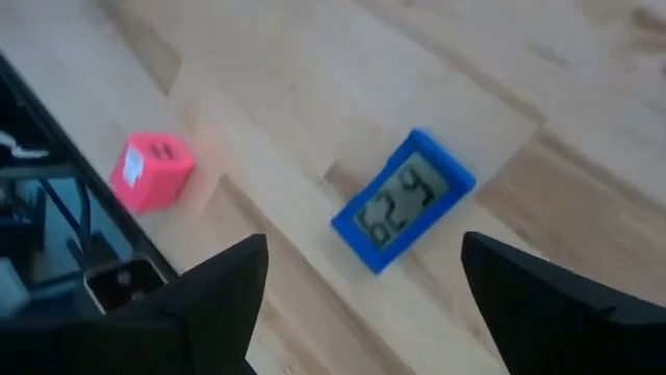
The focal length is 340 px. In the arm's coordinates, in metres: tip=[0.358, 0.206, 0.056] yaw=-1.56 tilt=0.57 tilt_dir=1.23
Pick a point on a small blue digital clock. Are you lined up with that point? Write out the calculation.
Small blue digital clock: pixel (424, 181)
Spot straight below the gripper: (420, 212)
Gap right in the picture: about 0.001 m
Gap up in the picture: about 0.014 m
Picture right, in the arm's axes = (cos(yaw), sin(yaw)) = (cos(-1.56), sin(-1.56)) = (0.011, -1.000)
Picture up, in the arm's axes = (-sin(yaw), cos(yaw)) = (1.000, 0.011)
Move = gap right * picture right + gap up * picture up = 0.001 * (0.011, -1.000) + 0.014 * (1.000, 0.011) = (0.014, -0.001) m
New position = tip + move = (0.358, 0.206) + (0.014, -0.001) = (0.372, 0.205) m
Length of the move = sqrt(0.014^2 + (-0.001)^2) = 0.014 m
Lined up (within 0.02 m)? 0.014 < 0.02, so yes
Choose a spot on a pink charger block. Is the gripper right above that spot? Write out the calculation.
Pink charger block: pixel (156, 161)
Spot straight below the gripper: (420, 212)
Gap right in the picture: about -0.156 m
Gap up in the picture: about 0.017 m
Picture right, in the arm's axes = (cos(yaw), sin(yaw)) = (cos(-1.56), sin(-1.56)) = (0.011, -1.000)
Picture up, in the arm's axes = (-sin(yaw), cos(yaw)) = (1.000, 0.011)
Move = gap right * picture right + gap up * picture up = -0.156 * (0.011, -1.000) + 0.017 * (1.000, 0.011) = (0.015, 0.156) m
New position = tip + move = (0.358, 0.206) + (0.015, 0.156) = (0.373, 0.362) m
Length of the move = sqrt(0.015^2 + 0.156^2) = 0.157 m
Lined up (within 0.02 m)? 0.157 >= 0.02, so no
